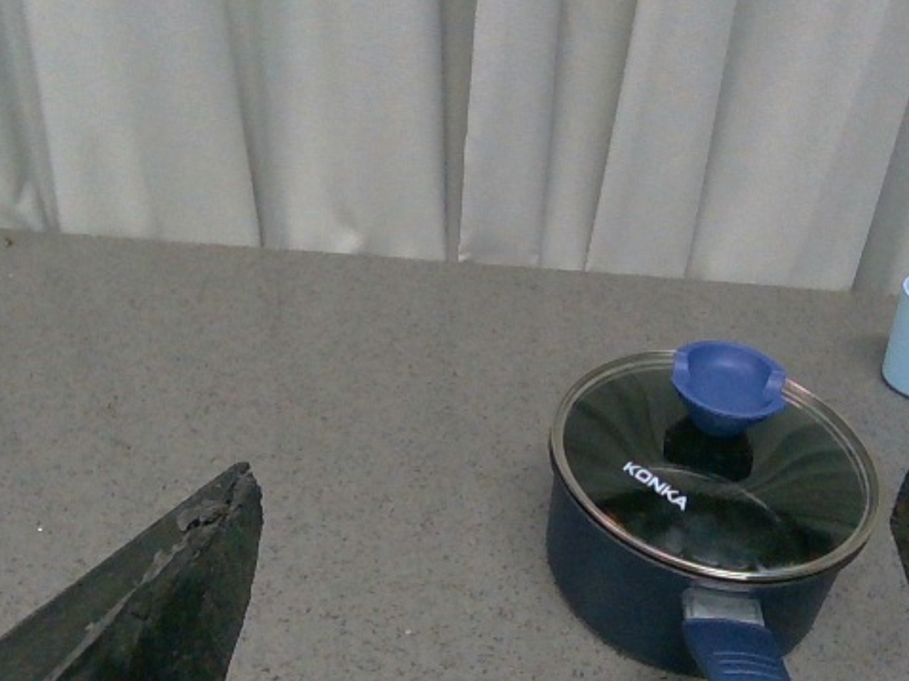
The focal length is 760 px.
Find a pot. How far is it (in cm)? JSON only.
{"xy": [698, 544], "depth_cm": 33.9}
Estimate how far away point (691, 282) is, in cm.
73.9
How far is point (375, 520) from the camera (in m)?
0.46
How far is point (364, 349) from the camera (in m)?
0.61
